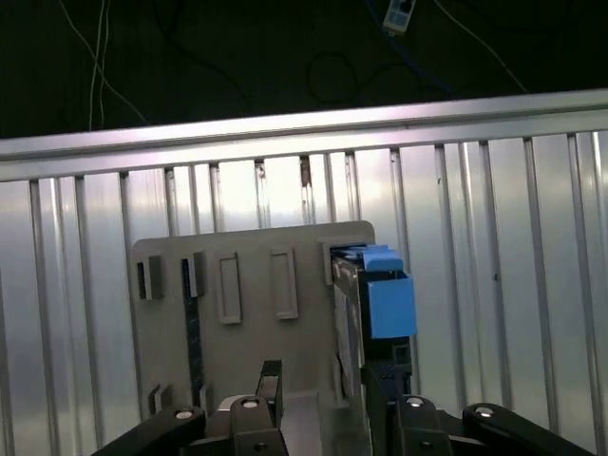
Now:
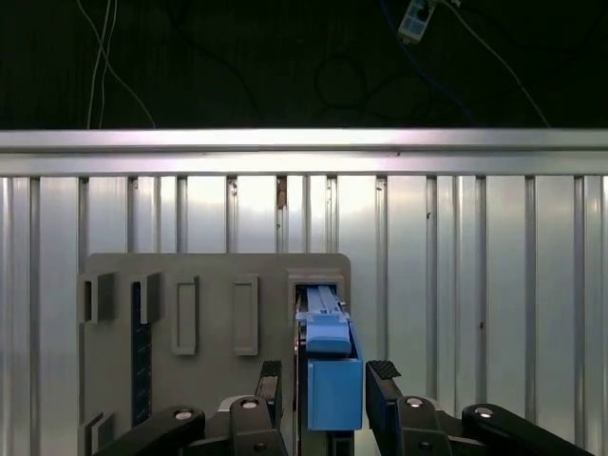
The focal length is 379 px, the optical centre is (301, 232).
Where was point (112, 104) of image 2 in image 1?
[112, 117]
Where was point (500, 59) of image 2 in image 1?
[483, 44]
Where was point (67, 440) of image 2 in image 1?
[129, 412]
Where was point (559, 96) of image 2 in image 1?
[543, 75]
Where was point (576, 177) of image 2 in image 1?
[569, 135]
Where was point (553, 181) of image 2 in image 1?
[548, 141]
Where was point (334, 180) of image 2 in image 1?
[352, 156]
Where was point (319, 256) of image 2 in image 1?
[346, 224]
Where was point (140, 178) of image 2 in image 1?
[175, 168]
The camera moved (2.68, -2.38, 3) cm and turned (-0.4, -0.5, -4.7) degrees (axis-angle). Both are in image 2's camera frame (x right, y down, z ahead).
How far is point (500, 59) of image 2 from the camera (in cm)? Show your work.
Match in image 1: (483, 44)
Lens distortion: small
With the camera's turn undone = (483, 44) rotated by (0.4, 0.5, 4.7) degrees = (503, 56)
Shift in x = 503 - 500 = 3 px, too small to triangulate
Depth: about 110.9 cm
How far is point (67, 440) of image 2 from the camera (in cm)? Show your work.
Match in image 1: (129, 412)
Lens distortion: small
With the camera's turn undone = (129, 412) rotated by (0.4, 0.5, 4.7) degrees = (120, 394)
Shift in x = 120 - 67 = 53 px
Pixels from centre = 120 - 301 = -181 px
Depth = (focal length * move right - pixels from centre * move ahead) / shift = (379 * 2.68 - (-181) * 3) / 53 = (1015.72 - (-543)) / 53 = 1558.72 / 53 = 29.4 cm
